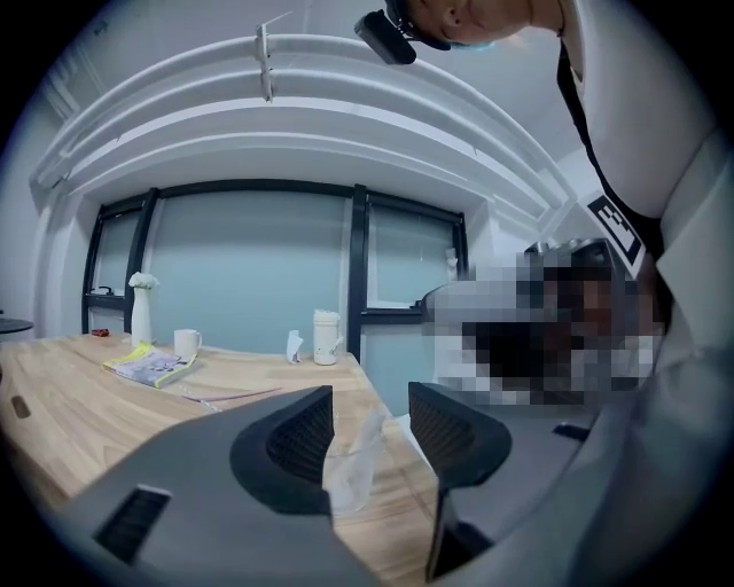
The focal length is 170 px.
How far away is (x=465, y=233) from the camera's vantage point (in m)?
1.263

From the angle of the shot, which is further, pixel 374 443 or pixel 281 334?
pixel 281 334

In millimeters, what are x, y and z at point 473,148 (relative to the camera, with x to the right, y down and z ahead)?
(679, -966, 832)

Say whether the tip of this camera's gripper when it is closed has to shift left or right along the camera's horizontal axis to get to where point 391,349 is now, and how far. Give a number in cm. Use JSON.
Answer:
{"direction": "right", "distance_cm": 13.7}

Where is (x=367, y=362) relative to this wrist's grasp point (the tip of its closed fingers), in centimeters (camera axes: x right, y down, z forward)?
(-2.3, 38.8, 96.1)

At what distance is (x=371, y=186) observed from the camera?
1.054 meters

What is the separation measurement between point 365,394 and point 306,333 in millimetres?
730

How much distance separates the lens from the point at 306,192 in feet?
3.368

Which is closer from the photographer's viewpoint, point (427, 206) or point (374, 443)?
point (374, 443)

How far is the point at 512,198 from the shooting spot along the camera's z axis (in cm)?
119.8

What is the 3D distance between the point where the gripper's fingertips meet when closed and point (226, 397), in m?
0.370

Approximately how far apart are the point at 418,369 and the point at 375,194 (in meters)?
1.269

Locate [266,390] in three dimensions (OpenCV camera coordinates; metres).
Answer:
(-0.233, 0.216, 0.327)

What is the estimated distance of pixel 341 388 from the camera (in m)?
0.385

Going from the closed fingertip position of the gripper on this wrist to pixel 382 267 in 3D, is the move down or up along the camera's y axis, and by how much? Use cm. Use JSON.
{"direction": "up", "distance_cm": 23.5}

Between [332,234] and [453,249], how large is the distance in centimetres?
95.0

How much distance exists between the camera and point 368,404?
320 millimetres

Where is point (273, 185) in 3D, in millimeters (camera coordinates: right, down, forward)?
(-636, -725, 941)

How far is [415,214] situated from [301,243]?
851mm

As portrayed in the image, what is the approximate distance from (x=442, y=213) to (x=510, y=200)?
2.520 feet

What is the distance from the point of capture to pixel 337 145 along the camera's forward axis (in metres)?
0.773

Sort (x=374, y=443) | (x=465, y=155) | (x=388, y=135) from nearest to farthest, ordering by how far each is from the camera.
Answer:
(x=374, y=443) < (x=388, y=135) < (x=465, y=155)

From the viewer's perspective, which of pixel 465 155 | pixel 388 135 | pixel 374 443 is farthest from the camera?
pixel 465 155

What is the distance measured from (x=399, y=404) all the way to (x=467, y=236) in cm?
139.2

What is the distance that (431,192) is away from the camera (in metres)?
1.065

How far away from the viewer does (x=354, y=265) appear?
101.0 centimetres

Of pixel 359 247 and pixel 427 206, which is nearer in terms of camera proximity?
pixel 359 247
